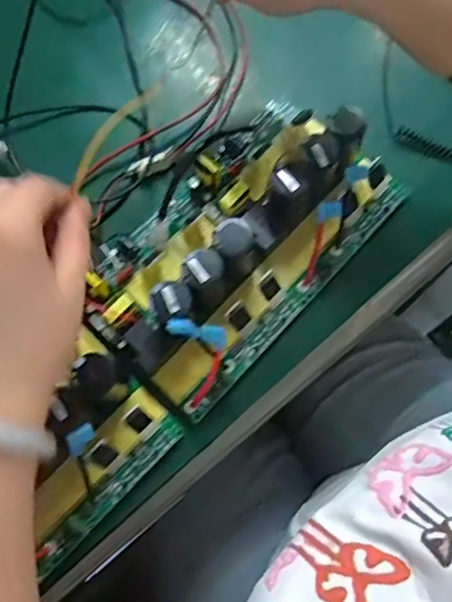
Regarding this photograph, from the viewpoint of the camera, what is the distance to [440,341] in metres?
1.053

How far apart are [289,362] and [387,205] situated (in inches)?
5.76

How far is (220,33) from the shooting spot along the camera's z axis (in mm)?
494

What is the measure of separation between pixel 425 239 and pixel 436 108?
103 millimetres

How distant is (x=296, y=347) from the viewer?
439 mm

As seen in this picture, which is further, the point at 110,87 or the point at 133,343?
the point at 110,87

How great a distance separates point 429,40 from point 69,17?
0.342m

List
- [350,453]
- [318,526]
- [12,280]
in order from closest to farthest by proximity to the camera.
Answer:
[12,280]
[318,526]
[350,453]

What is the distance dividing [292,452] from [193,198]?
31.9 cm

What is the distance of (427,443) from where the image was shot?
1.002 feet

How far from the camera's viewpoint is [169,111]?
1.592ft

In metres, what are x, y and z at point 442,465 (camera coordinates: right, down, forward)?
(0.109, 0.083, 0.290)

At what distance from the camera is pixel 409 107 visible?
1.484 feet

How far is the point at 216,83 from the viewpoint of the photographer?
48.3cm

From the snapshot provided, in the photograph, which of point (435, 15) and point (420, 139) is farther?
point (420, 139)

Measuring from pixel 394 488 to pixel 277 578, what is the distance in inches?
2.92

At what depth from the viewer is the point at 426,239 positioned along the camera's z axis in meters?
0.461

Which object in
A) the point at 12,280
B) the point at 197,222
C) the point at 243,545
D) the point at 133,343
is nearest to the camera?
the point at 12,280

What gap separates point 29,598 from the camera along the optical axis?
0.902ft

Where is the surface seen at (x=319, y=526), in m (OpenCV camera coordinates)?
(0.049, 0.118, 0.305)

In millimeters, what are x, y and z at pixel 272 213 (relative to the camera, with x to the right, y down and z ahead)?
(37, -69, 444)

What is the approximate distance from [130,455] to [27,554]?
13.2cm

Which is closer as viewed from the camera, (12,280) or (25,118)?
(12,280)
